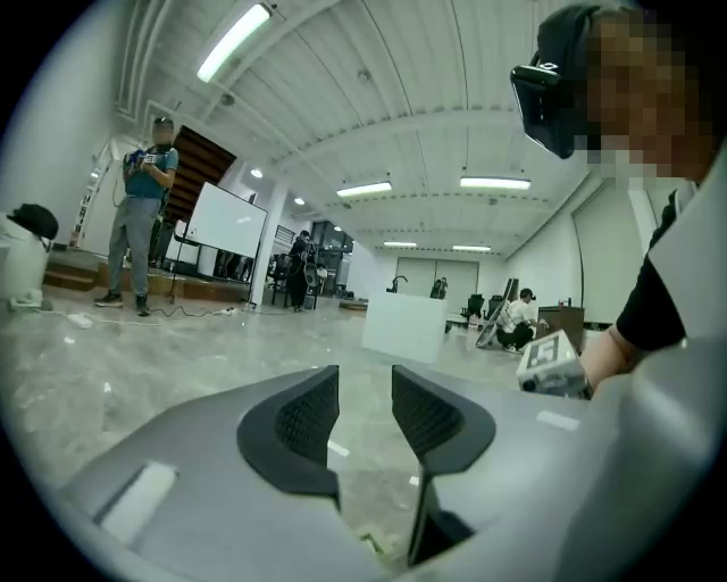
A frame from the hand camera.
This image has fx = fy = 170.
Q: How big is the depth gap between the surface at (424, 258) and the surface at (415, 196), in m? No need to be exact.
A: 2.7m
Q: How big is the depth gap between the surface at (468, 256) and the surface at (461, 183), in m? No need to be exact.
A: 3.4m
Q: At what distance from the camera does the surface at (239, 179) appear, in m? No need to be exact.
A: 2.5m
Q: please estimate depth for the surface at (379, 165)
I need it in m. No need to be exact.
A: 2.7m
